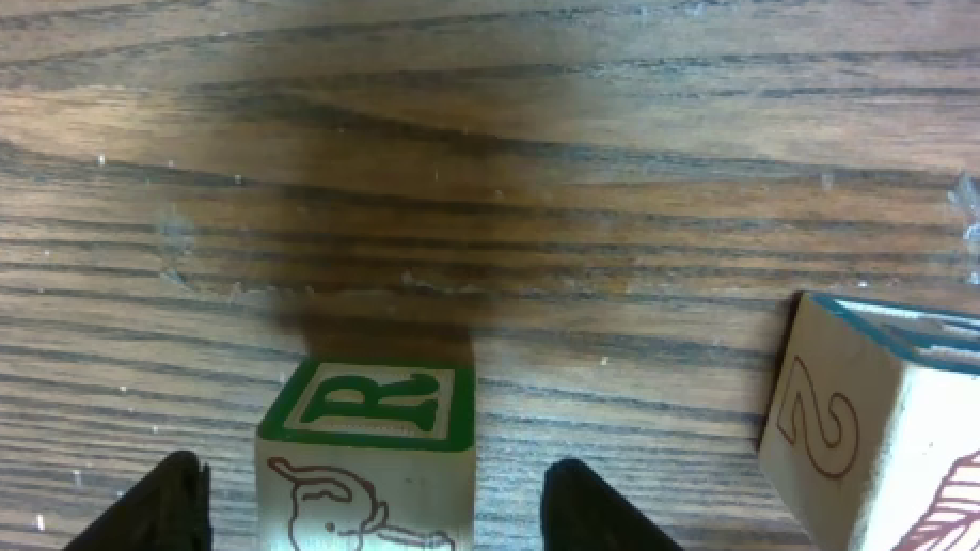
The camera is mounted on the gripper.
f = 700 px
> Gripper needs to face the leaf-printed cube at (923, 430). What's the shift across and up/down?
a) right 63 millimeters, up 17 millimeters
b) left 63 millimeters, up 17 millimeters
a) right 63 millimeters, up 17 millimeters
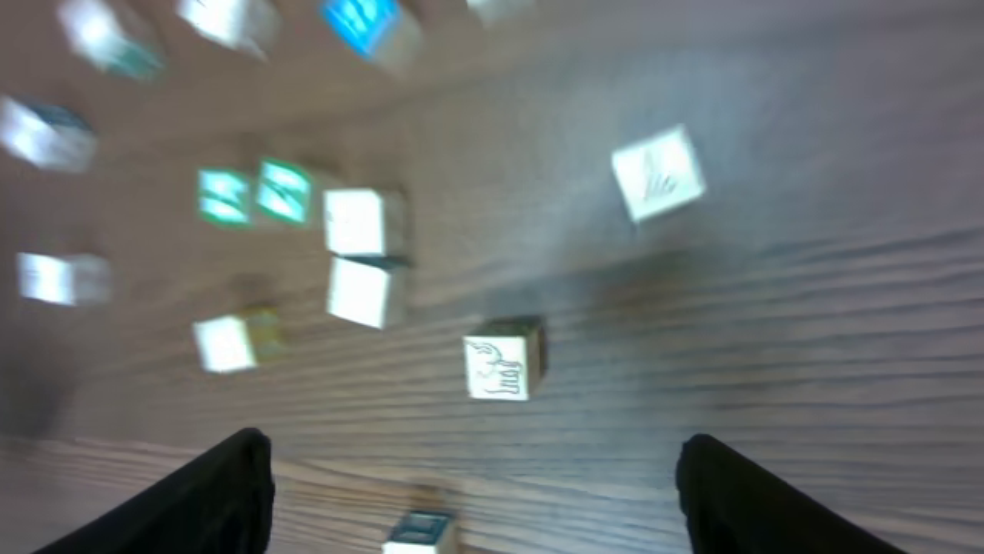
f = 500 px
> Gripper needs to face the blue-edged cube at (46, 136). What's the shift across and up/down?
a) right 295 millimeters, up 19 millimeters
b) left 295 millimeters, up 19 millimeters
b) left 295 millimeters, up 19 millimeters
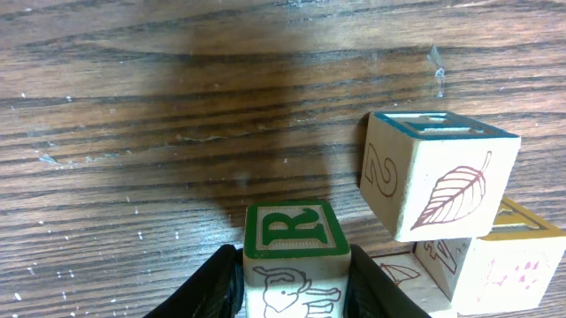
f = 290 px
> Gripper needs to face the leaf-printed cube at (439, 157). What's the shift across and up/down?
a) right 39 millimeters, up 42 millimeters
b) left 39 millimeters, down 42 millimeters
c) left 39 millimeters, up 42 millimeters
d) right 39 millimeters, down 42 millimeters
a) right 39 millimeters, up 42 millimeters
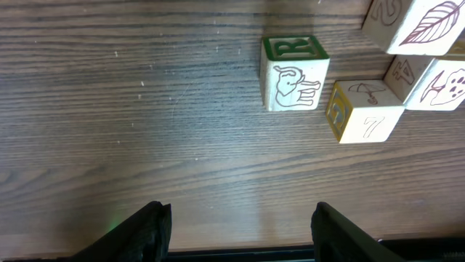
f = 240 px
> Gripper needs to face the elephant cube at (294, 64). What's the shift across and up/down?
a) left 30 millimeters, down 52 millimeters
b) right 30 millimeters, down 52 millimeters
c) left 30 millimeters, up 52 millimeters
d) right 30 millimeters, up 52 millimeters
d) right 30 millimeters, up 52 millimeters
